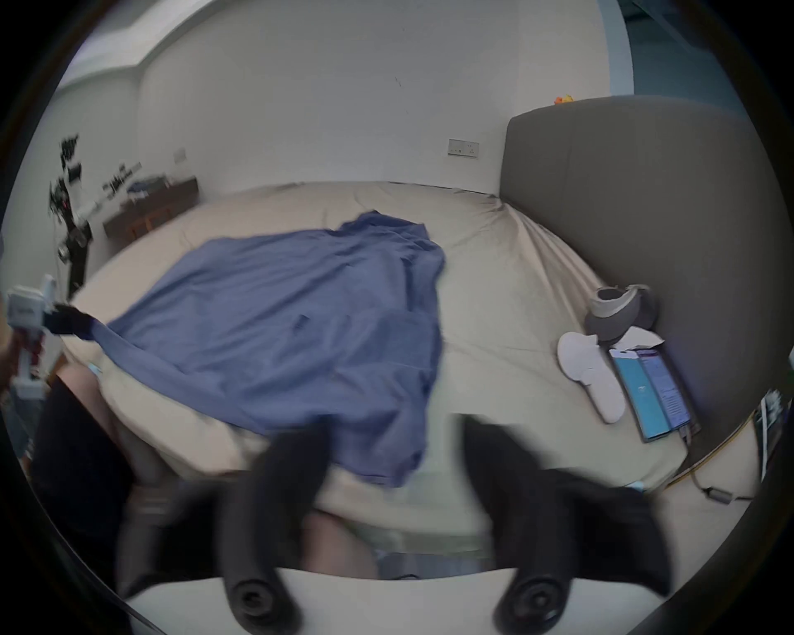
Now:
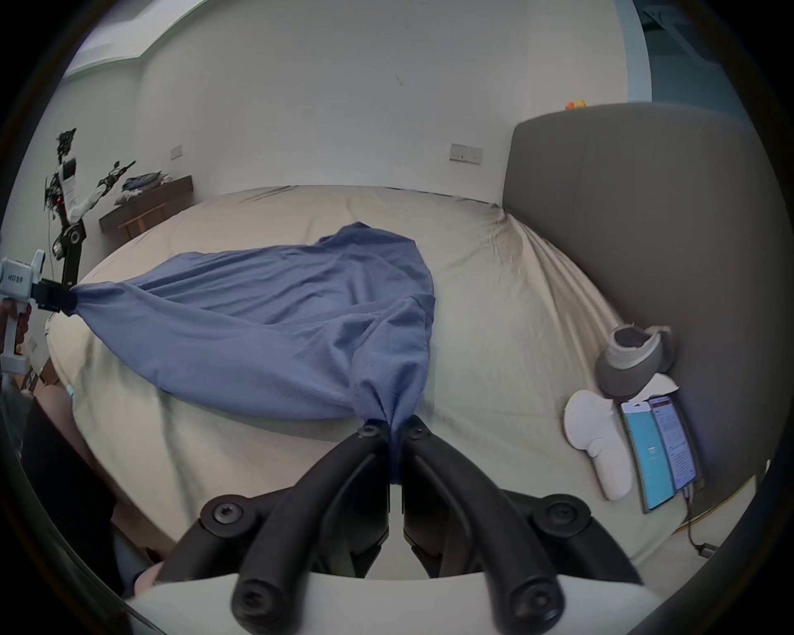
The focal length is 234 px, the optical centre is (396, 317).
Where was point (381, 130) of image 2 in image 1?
[382, 128]
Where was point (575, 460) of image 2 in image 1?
[571, 387]
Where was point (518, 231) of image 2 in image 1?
[514, 217]
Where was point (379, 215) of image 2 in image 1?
[386, 206]
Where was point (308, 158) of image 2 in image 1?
[312, 156]
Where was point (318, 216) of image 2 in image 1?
[330, 208]
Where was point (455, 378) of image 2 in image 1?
[465, 321]
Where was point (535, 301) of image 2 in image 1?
[529, 271]
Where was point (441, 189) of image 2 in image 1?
[441, 182]
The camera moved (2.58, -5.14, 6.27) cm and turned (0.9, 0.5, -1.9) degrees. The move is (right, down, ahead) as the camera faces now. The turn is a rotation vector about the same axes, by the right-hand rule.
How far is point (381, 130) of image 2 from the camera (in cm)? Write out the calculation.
Match in image 1: (382, 128)
Lens distortion: too large to triangulate
Depth ≈ 100.3 cm
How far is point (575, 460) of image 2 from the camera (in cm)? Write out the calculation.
Match in image 1: (571, 387)
Lens distortion: too large to triangulate
Depth ≈ 16.1 cm
